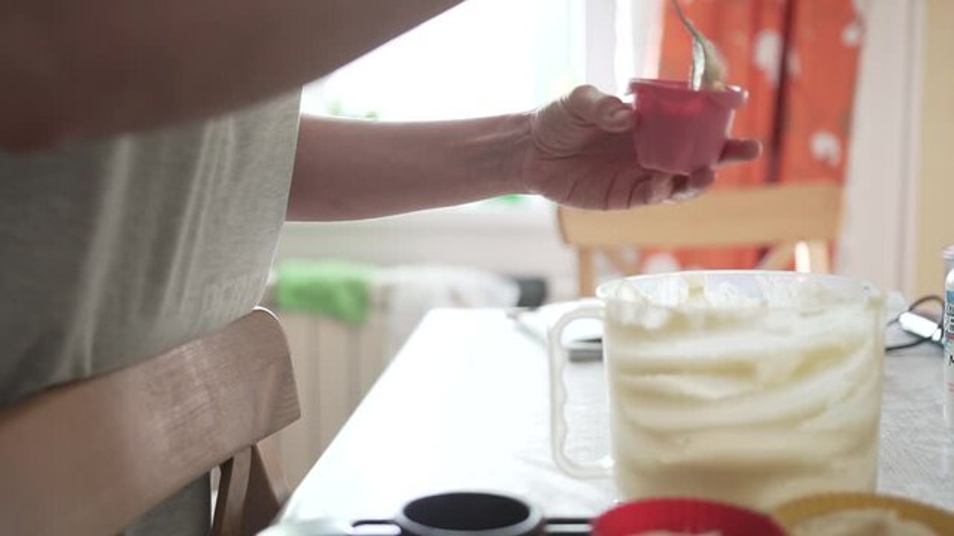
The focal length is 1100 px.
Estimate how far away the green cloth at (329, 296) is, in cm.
225.6
